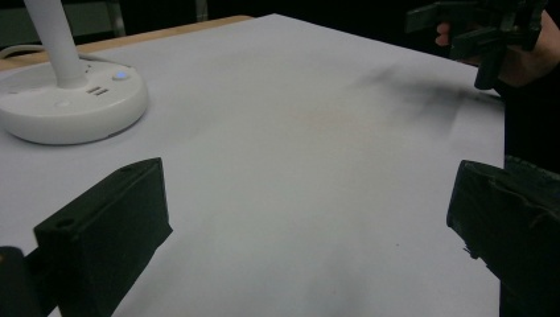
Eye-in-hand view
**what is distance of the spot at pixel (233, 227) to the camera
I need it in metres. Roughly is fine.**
0.19 metres

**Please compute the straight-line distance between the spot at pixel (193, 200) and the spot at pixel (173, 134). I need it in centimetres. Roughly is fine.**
9 centimetres

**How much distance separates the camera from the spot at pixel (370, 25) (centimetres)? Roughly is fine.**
70 centimetres

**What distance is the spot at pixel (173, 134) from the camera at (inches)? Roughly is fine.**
10 inches

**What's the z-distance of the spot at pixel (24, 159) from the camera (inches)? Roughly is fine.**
9 inches

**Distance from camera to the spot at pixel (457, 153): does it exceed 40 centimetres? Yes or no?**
No

